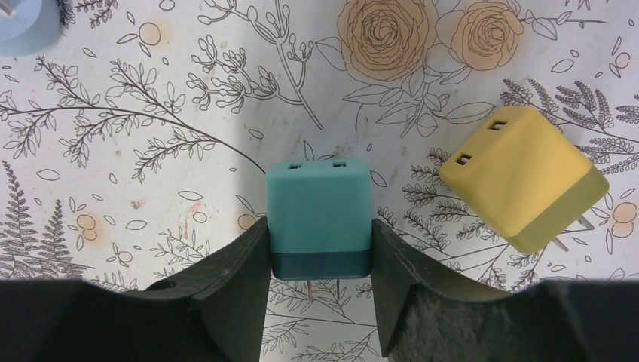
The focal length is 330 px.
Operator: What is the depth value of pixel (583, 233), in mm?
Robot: 151
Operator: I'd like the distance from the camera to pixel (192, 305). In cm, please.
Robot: 6.0
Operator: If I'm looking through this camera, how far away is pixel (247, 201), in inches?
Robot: 5.9
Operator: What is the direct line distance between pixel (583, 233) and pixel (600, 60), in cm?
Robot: 7.6
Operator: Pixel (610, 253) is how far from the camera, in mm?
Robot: 153
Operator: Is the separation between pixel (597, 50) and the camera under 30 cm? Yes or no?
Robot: yes
